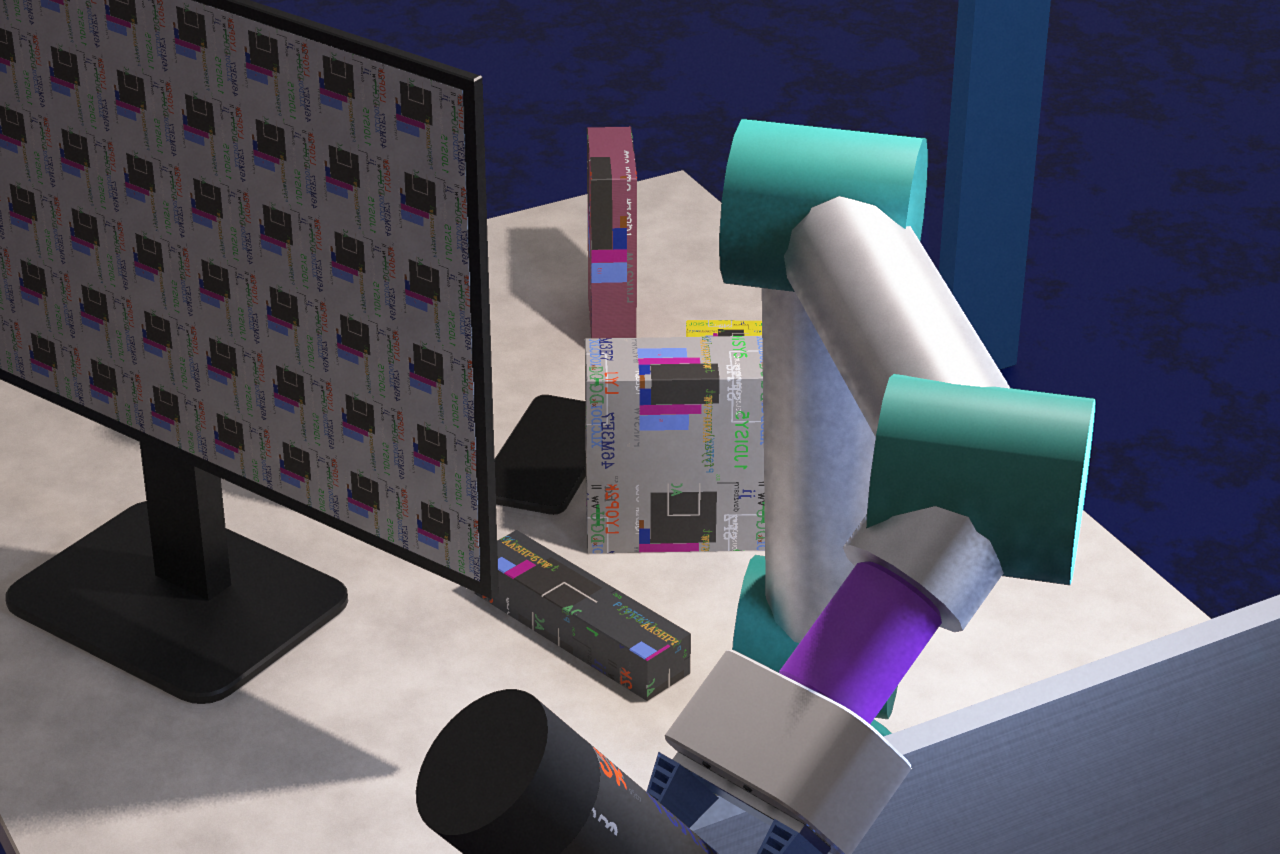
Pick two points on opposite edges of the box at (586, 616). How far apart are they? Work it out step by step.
Physical size ≈ 5.6 cm
Edges: (567, 650), (606, 584)
Size in pixels = √((606 - 567)² + (650 - 584)²) = 77 px
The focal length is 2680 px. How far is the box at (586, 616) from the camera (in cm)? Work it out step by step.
Depth = focal length · physical size / size in pixels = 2680 · 5.6 / 77 = 194.9 cm
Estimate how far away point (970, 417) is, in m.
1.323
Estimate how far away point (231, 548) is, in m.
2.063
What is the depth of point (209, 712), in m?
1.913
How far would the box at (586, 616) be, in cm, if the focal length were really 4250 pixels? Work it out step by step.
Depth = focal length · physical size / size in pixels = 4250 · 5.6 / 77 = 309.1 cm
